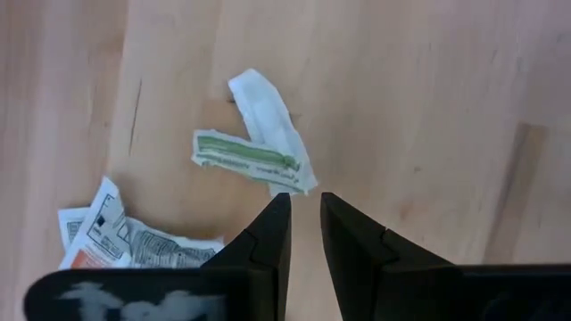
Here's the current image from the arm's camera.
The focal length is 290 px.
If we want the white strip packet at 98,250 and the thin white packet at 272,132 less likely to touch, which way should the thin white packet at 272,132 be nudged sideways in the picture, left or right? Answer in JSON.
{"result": "right"}

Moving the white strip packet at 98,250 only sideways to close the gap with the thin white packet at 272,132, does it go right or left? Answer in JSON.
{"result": "right"}

